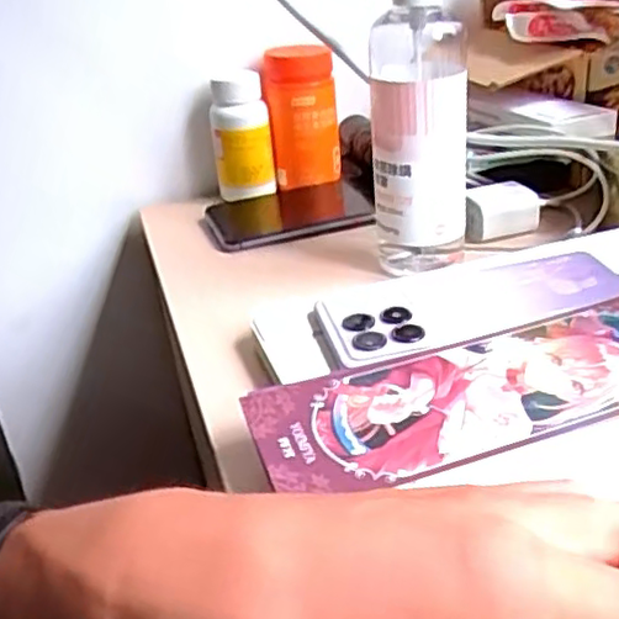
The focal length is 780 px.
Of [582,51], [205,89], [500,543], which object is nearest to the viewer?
[500,543]

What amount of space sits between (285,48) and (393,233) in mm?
205

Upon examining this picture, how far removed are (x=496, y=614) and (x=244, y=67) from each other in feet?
1.66

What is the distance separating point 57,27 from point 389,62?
0.24 metres

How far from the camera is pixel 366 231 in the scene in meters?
0.53

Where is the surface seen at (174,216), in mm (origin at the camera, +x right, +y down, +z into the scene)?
(-101, -70, 597)

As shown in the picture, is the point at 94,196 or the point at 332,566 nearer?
the point at 332,566

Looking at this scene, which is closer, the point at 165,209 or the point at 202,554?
the point at 202,554

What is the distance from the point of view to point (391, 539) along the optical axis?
0.18 meters

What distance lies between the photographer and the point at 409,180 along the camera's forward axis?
43.4 centimetres

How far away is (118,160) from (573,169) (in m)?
0.34

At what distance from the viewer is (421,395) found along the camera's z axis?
0.32m

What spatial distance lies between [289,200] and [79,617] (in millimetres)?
453

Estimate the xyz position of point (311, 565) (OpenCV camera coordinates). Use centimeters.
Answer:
(0.1, 5.9, 17.8)

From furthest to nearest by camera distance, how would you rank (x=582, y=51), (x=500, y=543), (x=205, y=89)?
1. (x=205, y=89)
2. (x=582, y=51)
3. (x=500, y=543)

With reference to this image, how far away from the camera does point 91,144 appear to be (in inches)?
23.53

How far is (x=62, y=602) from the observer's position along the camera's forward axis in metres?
0.20

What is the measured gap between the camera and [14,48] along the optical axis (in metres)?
0.56

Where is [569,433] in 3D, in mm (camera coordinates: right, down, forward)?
(102, 49, 296)

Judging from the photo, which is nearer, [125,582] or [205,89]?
[125,582]

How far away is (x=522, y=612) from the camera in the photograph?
170 mm

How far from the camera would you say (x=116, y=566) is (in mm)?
194

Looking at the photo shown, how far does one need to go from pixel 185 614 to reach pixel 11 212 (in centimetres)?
49.1
